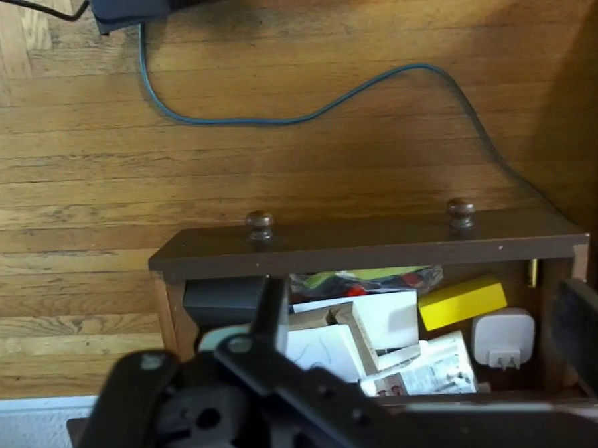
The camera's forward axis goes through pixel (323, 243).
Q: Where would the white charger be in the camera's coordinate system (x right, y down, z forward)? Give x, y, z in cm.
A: [18.1, 9.3, 49.3]
